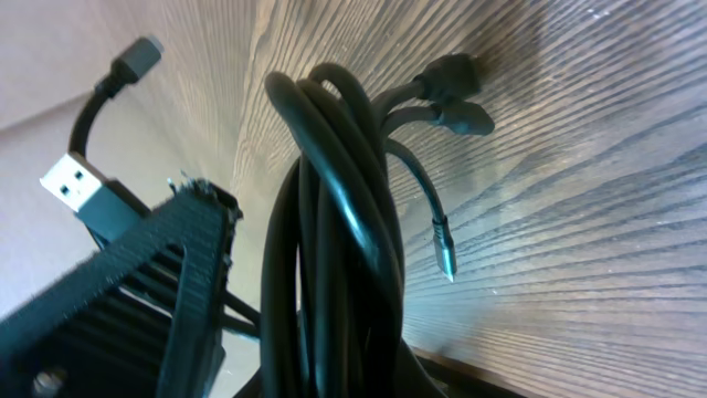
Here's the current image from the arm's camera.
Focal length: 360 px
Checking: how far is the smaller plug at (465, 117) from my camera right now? 6.0 in
